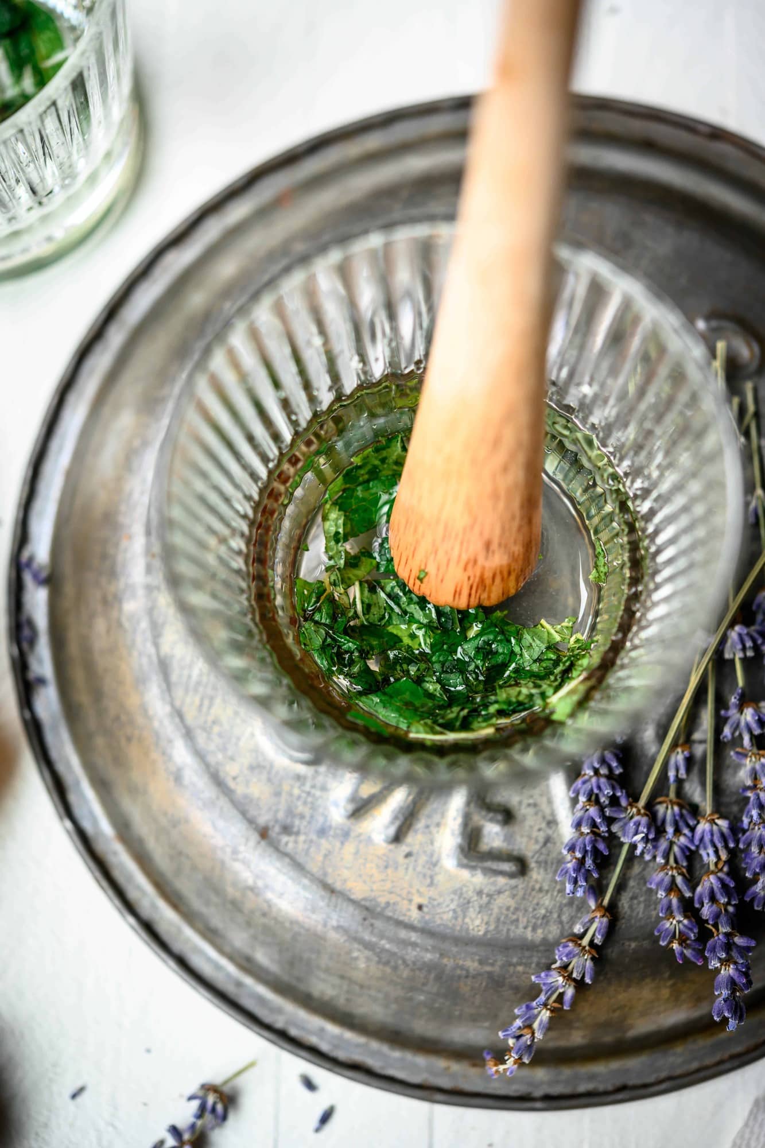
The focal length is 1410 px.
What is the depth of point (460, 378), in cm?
16.9
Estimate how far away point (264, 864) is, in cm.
24.3
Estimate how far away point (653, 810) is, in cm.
23.7
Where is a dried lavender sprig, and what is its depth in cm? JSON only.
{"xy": [696, 682], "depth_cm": 23.5}
